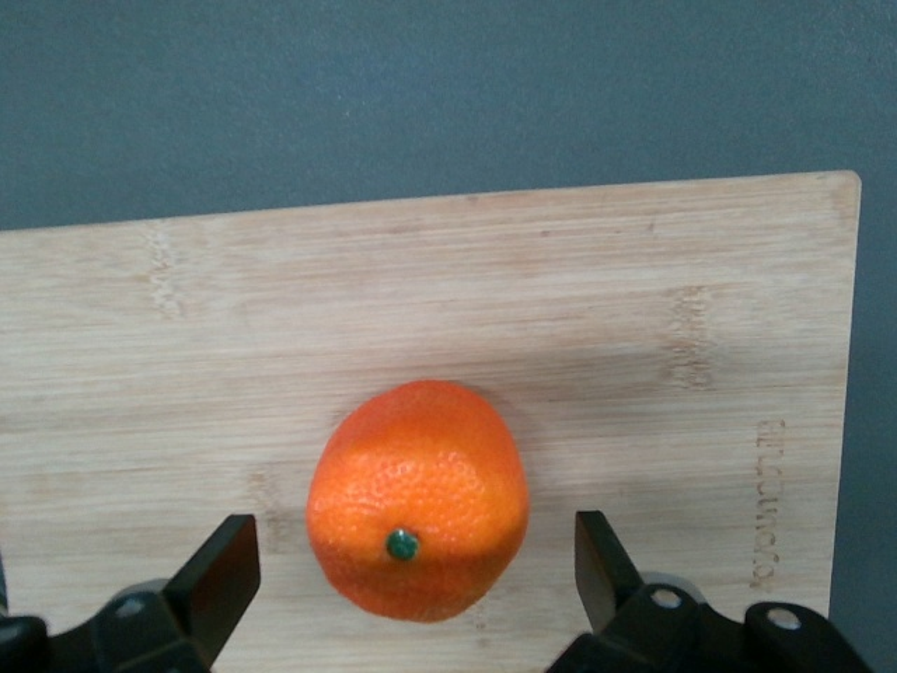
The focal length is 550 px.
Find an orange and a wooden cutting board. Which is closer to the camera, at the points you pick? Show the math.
Orange: at (418, 508), depth: about 14.5 cm
Wooden cutting board: at (652, 332), depth: about 18.9 cm
Comparison: 14.5 < 18.9
Closer to the camera: orange
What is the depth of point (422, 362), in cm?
19.4
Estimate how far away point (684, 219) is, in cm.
18.1
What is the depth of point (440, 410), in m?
0.164
